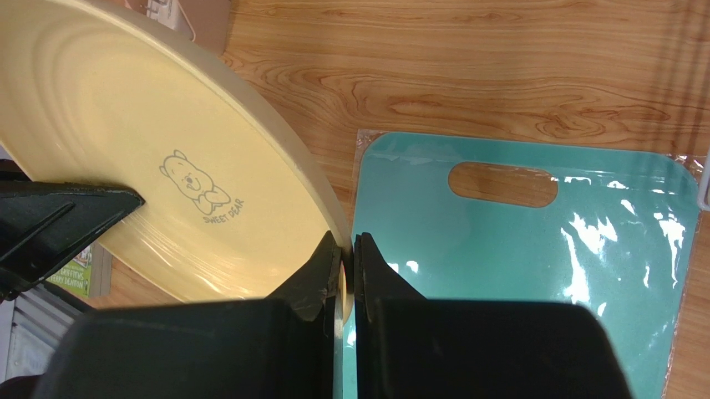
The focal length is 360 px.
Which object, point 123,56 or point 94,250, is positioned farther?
point 94,250

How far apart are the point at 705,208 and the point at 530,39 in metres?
0.169

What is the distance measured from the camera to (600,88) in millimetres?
262

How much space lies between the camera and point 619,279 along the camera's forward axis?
0.257 meters

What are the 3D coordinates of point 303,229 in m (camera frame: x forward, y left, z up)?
(0.159, 0.021, -0.014)

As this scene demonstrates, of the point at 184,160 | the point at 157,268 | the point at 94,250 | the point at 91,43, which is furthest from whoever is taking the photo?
the point at 94,250

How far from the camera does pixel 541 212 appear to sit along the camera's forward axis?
0.917 feet

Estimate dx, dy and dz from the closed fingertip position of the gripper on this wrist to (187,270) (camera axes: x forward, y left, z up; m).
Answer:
(0.069, 0.099, -0.027)

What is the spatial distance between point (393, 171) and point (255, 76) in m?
0.198

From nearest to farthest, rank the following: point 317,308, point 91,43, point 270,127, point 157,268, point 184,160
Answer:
1. point 317,308
2. point 270,127
3. point 91,43
4. point 184,160
5. point 157,268

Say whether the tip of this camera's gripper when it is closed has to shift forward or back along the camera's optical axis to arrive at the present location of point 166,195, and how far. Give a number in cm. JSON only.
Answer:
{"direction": "forward", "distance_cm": 5.0}

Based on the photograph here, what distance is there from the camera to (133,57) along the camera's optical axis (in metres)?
0.138

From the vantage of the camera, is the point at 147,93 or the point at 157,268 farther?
the point at 157,268

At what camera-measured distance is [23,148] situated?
0.188 m

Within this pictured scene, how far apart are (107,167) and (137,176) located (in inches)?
0.72

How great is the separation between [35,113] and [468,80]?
0.960 feet

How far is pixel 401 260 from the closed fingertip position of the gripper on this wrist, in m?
0.190

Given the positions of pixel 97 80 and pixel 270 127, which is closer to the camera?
pixel 270 127

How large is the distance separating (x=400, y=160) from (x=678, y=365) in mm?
249

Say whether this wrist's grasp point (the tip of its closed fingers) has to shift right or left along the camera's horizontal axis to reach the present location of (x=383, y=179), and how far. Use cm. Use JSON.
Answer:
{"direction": "right", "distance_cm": 3.2}

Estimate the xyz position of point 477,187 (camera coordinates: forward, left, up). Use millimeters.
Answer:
(300, -107, 9)

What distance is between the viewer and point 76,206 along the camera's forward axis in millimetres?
205

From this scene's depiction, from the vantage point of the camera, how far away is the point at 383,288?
86 mm

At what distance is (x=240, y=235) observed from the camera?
7.42 inches

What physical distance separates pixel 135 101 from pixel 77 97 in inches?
1.31

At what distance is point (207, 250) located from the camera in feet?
0.690

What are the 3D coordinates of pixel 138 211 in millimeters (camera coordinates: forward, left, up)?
(216, 129, -8)
